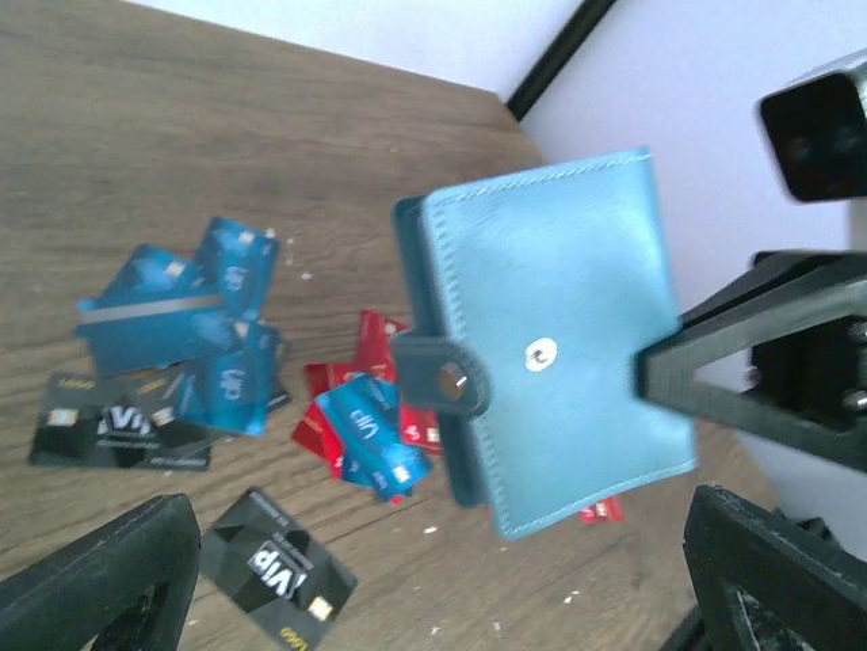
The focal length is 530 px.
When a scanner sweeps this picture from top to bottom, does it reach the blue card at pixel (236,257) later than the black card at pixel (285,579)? no
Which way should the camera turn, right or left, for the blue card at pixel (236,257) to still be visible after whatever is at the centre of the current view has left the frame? left
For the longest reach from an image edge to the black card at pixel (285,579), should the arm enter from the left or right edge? right
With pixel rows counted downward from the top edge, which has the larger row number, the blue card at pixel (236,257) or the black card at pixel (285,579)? the black card
